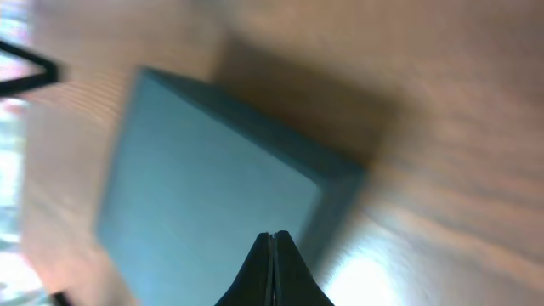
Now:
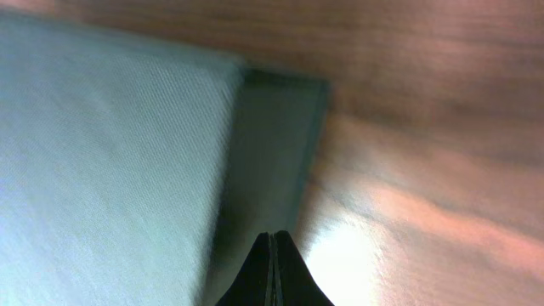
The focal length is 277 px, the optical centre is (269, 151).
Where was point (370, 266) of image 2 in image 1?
[396, 269]
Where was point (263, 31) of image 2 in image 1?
[325, 105]
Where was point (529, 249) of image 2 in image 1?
[505, 257]
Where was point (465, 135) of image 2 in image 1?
[457, 177]
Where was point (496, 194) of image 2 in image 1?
[480, 217]
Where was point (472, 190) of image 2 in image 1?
[464, 215]
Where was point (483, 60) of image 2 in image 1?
[464, 132]
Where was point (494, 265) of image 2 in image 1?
[483, 269]
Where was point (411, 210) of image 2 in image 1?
[424, 227]
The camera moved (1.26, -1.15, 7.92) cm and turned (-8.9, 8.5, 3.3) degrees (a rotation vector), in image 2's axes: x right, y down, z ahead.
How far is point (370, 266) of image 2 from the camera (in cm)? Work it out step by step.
In image 1: (396, 269)
Lens distortion: small
With the camera's turn undone = (396, 269) rotated by (8.9, -8.5, -3.3) degrees = (349, 211)
Parallax in y = 211 - 266 = -55 px
Pixels from centre = 211 - 151 = 60 px
Depth = (focal length * move down - pixels from centre * move ahead) / parallax = (277 * (-1.15) - 60 * 7.92) / (-55) = (-318.55 - 475.2) / (-55) = -793.75 / (-55) = 14.4 cm
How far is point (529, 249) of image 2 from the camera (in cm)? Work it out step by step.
In image 1: (505, 257)
Lens distortion: small
With the camera's turn undone = (505, 257) rotated by (8.9, -8.5, -3.3) degrees = (438, 191)
Parallax in x = 438 - 529 = -91 px
Pixels from centre = 438 - 269 = 169 px
Depth = (focal length * move right - pixels from centre * move ahead) / parallax = (277 * 1.26 - 169 * 7.92) / (-91) = (349.02 - 1338.48) / (-91) = -989.46 / (-91) = 10.9 cm
